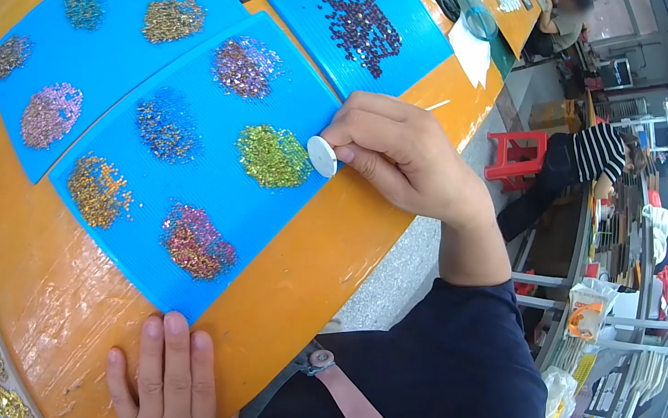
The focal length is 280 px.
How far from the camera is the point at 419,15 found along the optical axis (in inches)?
10.42

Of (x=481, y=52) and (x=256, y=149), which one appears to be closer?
(x=256, y=149)

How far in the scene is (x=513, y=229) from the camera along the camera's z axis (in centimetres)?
183.1

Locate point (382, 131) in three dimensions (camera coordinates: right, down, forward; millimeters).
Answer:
(30, -47, 165)

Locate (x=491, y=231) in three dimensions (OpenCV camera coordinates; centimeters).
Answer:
(15.1, 2.3, 24.0)

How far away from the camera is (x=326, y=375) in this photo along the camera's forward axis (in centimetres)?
22.2

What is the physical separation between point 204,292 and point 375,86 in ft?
0.70

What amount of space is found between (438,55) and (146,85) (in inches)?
11.87

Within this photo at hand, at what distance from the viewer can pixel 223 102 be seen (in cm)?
16.7

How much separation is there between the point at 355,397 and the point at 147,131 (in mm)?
248

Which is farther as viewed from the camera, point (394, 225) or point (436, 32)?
point (436, 32)

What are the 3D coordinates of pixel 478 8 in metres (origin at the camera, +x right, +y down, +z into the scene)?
(0.214, -0.289, 0.291)

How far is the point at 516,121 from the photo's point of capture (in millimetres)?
2103

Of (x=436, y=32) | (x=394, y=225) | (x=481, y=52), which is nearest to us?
(x=394, y=225)

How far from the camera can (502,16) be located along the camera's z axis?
1.512ft

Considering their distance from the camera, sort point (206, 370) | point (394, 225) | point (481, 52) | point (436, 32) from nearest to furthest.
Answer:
point (206, 370) < point (394, 225) < point (436, 32) < point (481, 52)

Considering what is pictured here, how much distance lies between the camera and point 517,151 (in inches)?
69.75

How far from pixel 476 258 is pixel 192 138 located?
11.34 inches

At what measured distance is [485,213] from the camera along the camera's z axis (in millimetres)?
220

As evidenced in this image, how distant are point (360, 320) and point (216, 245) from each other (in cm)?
115.0

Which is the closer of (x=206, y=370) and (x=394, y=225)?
(x=206, y=370)

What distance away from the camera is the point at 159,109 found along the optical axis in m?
0.14

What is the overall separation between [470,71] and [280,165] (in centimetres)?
31.1
